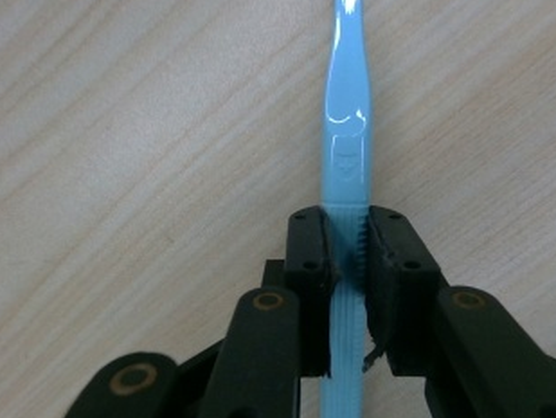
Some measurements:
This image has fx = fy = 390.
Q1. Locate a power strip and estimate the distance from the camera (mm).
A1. I'd need a view that shows the power strip, and this one doesn't.

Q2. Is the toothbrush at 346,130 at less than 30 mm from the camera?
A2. no

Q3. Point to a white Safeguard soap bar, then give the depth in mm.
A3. I don't see a white Safeguard soap bar.

